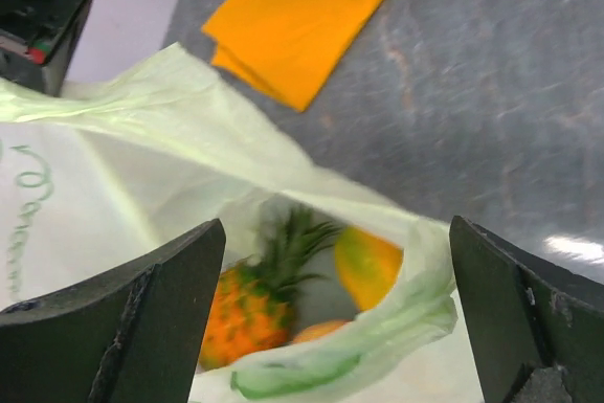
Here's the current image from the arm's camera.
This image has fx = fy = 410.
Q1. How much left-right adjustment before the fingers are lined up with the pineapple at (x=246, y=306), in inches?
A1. 3.8 inches left

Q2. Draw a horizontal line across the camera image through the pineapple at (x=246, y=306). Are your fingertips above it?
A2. yes

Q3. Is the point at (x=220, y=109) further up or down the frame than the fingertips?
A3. up

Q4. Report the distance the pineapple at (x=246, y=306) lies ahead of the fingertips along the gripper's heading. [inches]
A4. 3.5 inches

